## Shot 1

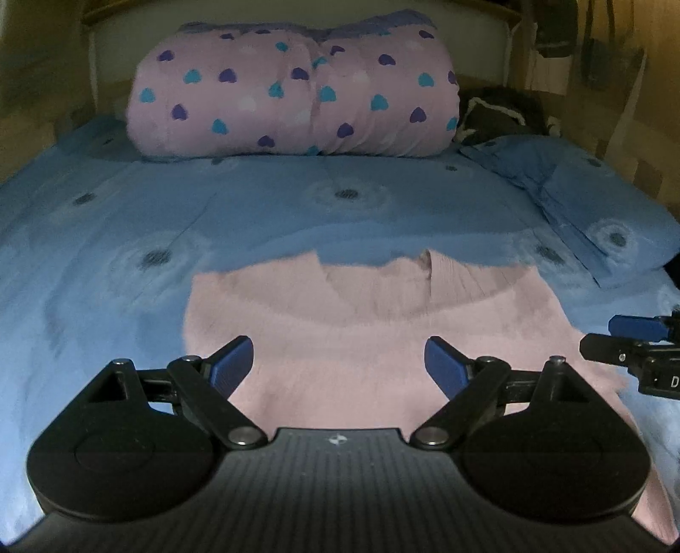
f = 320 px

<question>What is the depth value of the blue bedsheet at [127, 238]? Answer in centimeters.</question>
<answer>around 41.4cm</answer>
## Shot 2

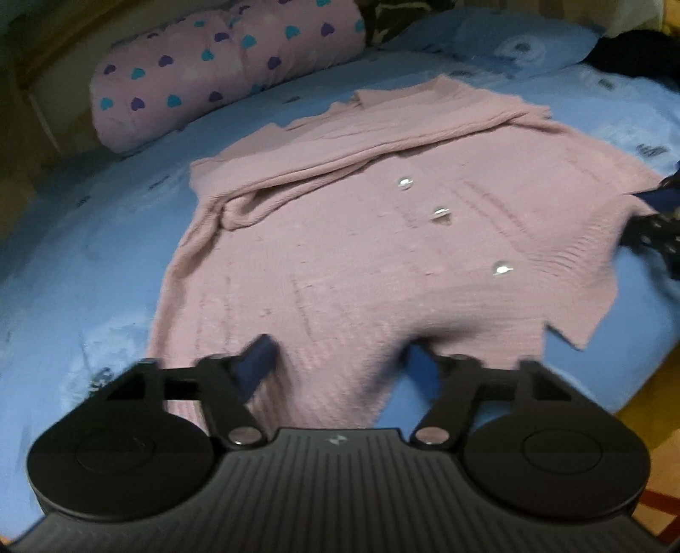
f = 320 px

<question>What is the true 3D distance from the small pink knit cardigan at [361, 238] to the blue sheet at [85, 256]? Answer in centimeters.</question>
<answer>around 41.9cm</answer>
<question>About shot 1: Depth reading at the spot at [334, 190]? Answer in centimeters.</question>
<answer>around 60.0cm</answer>
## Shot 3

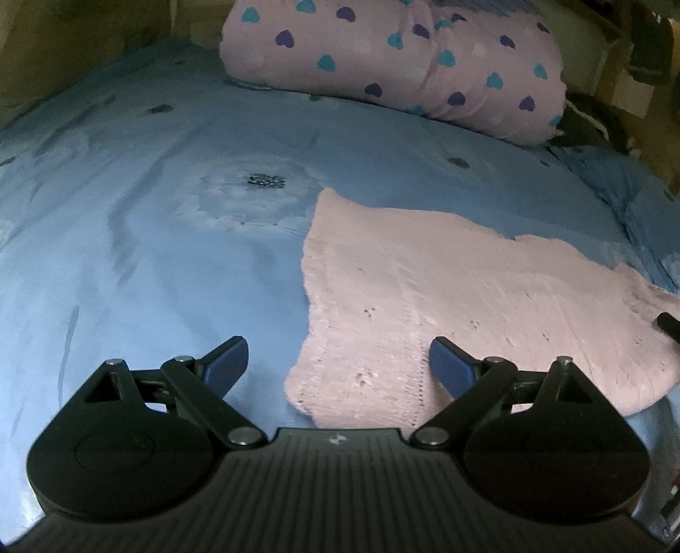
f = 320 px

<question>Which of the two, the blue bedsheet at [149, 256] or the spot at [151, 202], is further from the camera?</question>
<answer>the spot at [151, 202]</answer>
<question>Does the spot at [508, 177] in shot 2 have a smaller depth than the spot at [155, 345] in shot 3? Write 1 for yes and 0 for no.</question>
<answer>0</answer>
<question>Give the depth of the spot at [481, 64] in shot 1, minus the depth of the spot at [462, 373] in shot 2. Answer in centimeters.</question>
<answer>101.9cm</answer>
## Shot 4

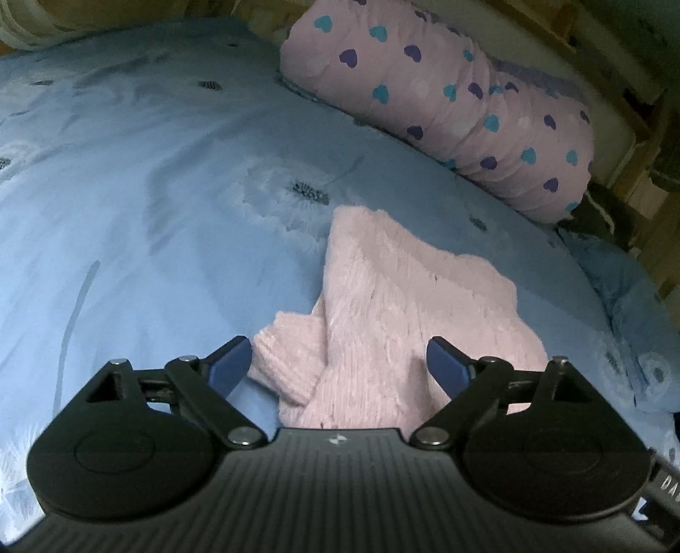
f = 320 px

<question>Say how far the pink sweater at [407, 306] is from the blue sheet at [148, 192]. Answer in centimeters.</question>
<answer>around 24.6cm</answer>
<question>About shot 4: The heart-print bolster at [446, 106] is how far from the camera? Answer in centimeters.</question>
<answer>around 61.3cm</answer>
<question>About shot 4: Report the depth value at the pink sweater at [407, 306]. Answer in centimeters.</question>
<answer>around 20.1cm</answer>
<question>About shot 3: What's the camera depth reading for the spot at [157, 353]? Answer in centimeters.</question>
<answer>around 18.0cm</answer>
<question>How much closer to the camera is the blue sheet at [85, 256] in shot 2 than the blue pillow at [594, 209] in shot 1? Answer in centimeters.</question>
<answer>13.7cm</answer>
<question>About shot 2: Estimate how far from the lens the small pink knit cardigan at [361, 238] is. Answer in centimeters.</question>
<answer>around 20.9cm</answer>
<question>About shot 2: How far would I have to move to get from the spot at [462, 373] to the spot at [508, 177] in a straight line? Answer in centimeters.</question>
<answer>around 18.9cm</answer>
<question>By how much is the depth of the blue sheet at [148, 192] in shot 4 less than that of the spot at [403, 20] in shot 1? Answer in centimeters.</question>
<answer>45.7cm</answer>
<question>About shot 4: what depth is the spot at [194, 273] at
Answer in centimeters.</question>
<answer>around 21.6cm</answer>
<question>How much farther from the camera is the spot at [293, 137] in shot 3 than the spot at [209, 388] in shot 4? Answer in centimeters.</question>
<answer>38.4cm</answer>
